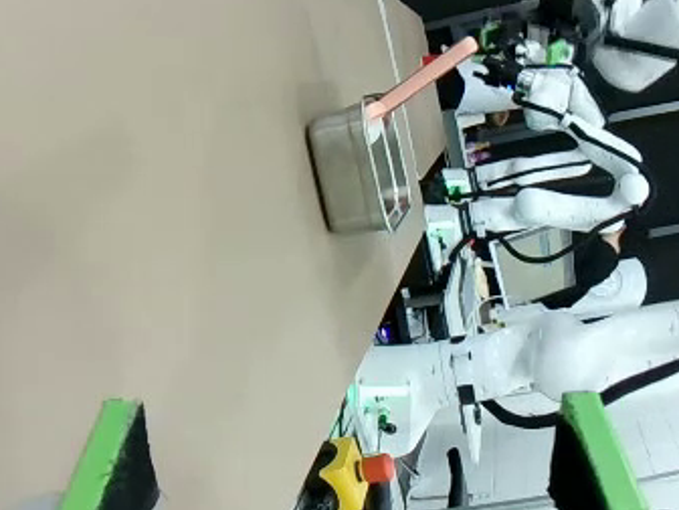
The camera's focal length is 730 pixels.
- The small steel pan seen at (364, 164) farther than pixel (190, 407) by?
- about 0.260 m
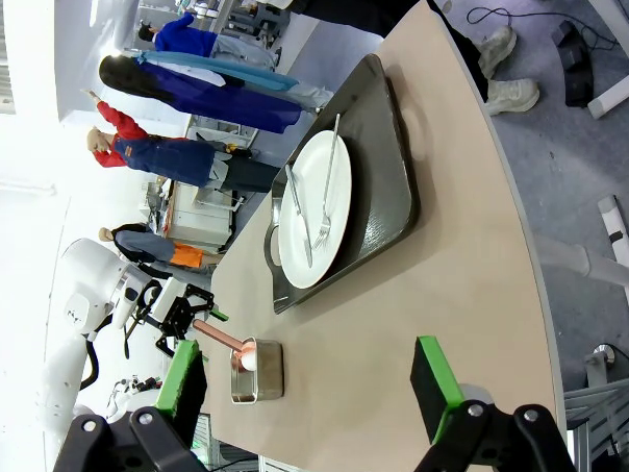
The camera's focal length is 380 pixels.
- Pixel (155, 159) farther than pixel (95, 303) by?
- about 1.715 m
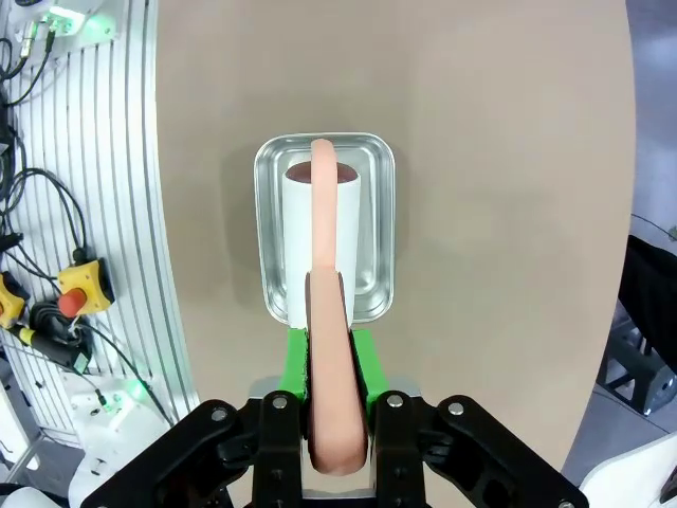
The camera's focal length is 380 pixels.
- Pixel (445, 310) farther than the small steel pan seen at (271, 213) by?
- about 0.090 m
